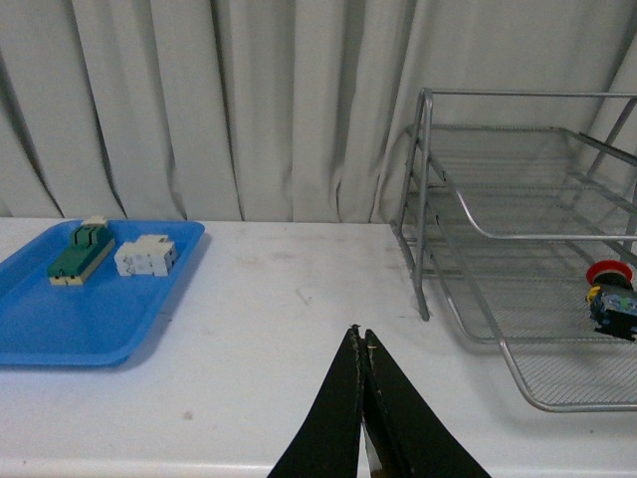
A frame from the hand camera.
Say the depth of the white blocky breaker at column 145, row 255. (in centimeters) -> Approx. 57 cm.
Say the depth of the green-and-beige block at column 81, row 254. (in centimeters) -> Approx. 59 cm.
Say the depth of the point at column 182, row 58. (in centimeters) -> Approx. 57 cm.
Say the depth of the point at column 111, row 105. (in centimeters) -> Approx. 62 cm.
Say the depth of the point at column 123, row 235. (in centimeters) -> Approx. 68 cm.
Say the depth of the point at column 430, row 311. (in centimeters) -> Approx. 53 cm.
